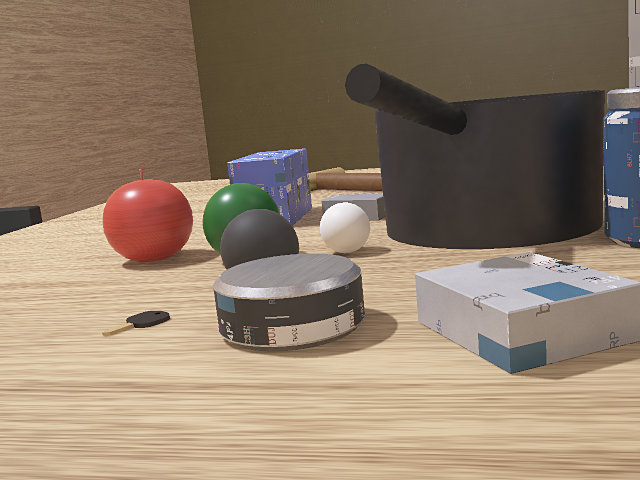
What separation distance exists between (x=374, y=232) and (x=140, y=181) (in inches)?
8.79

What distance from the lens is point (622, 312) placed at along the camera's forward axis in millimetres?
319

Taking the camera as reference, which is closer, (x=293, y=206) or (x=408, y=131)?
(x=408, y=131)

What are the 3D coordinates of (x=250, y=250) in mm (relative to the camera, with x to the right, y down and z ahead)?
(-47, 7, 462)

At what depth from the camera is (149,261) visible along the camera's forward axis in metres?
0.609

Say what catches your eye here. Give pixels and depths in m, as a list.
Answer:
- pot (485, 164): 0.529 m

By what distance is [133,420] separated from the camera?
293mm

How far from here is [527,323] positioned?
301 mm

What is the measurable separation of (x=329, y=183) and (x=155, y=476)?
770 millimetres

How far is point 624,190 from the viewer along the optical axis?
496 millimetres

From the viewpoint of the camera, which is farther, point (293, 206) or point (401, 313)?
point (293, 206)

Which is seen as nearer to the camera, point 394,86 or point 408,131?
point 394,86

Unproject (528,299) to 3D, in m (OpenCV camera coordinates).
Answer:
(0.096, 0.027, 0.312)

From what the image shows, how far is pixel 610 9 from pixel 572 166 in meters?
2.814

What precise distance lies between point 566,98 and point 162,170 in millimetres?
3340

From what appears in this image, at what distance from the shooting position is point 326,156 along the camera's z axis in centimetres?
371.6

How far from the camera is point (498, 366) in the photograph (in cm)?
31.1

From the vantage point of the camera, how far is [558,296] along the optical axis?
12.29 inches
